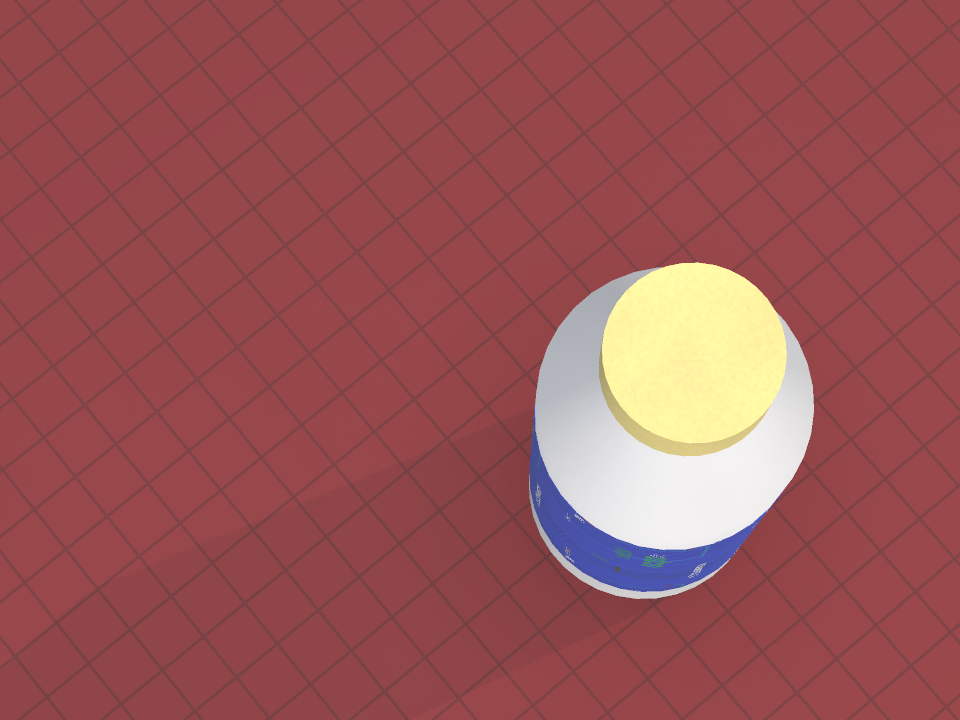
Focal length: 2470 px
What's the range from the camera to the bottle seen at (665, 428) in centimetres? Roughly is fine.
40cm
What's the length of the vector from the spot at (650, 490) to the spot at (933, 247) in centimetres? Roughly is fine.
15cm
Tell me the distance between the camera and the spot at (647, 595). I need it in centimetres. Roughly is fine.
53cm
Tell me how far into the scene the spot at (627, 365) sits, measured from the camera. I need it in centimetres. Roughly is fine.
40cm
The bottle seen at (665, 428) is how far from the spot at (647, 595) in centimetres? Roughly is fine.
14cm
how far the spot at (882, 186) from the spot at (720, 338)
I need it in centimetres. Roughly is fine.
17cm
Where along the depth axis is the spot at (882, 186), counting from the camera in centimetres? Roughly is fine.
56cm
